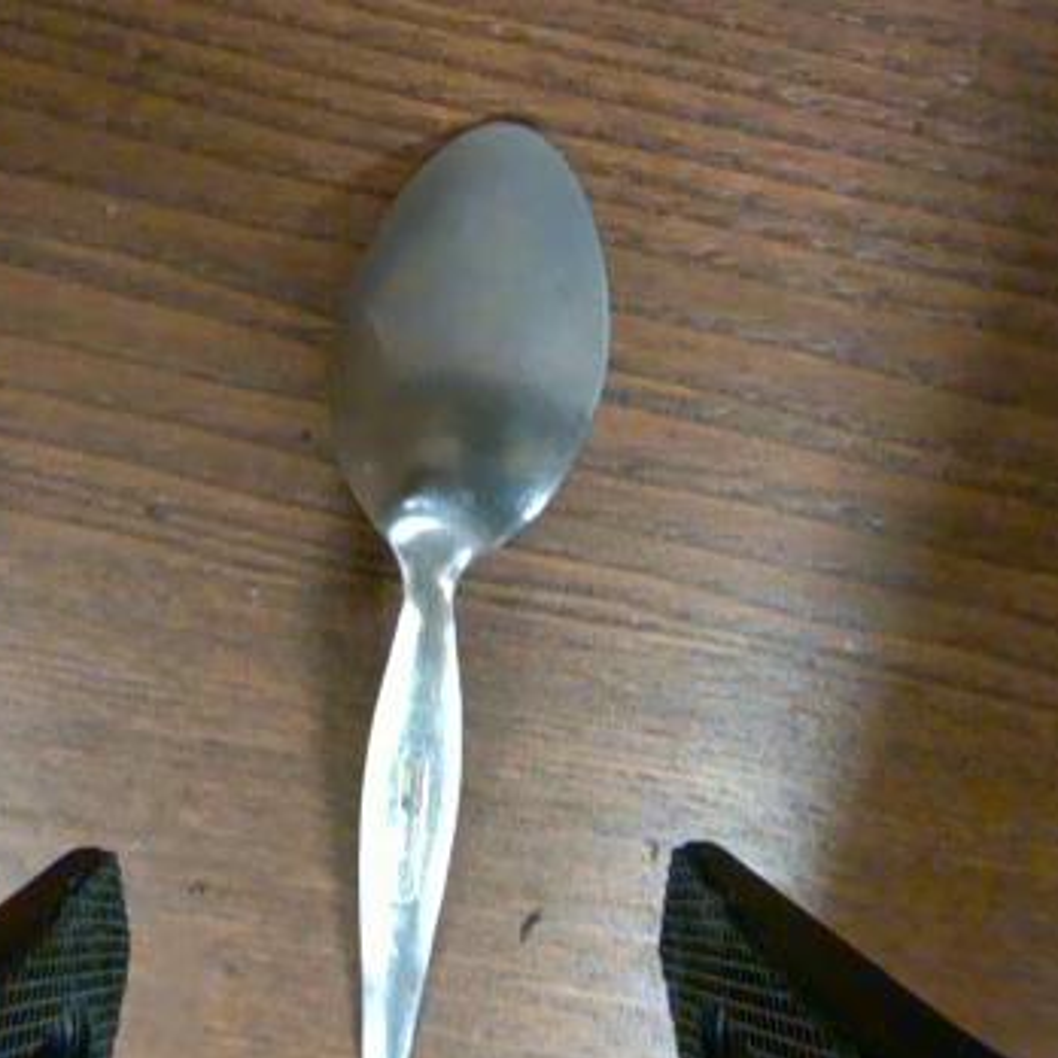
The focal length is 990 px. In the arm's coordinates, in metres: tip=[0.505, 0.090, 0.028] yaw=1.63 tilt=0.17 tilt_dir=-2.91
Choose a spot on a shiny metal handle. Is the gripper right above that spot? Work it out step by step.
Shiny metal handle: at (408, 816)
Spot straight below the gripper: (399, 776)
Error right in the picture ≈ 0.002 m
Error up in the picture ≈ -0.006 m
Picture right, in the arm's axes = (cos(yaw), sin(yaw)) = (cos(1.63), sin(1.63)) = (-0.059, 0.998)
Picture up, in the arm's axes = (-sin(yaw), cos(yaw)) = (-0.998, -0.059)
Move = error right × picture right + error up × picture up = 0.002 × (-0.059, 0.998) + (-0.006) × (-0.998, -0.059) = (0.006, 0.002) m
Goal = tip + move = (0.505, 0.090) + (0.006, 0.002) = (0.511, 0.092) m
Length of the move = √(0.006² + 0.002²) = 0.006 m
Lined up (within 0.02 m)? 0.006 < 0.02, so yes
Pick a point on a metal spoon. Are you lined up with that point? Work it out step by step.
Metal spoon: at (475, 317)
Spot straight below the gripper: (399, 776)
Error right in the picture ≈ 0.008 m
Error up in the picture ≈ 0.053 m
Picture right, in the arm's axes = (cos(yaw), sin(yaw)) = (cos(1.63), sin(1.63)) = (-0.059, 0.998)
Picture up, in the arm's axes = (-sin(yaw), cos(yaw)) = (-0.998, -0.059)
Move = error right × picture right + error up × picture up = 0.008 × (-0.059, 0.998) + 0.053 × (-0.998, -0.059) = (-0.053, 0.005) m
Goal = tip + move = (0.505, 0.090) + (-0.053, 0.005) = (0.452, 0.095) m
Length of the move = √((-0.053)² + 0.005²) = 0.053 m
Lined up (within 0.02 m)? 0.053 ≥ 0.02, so no
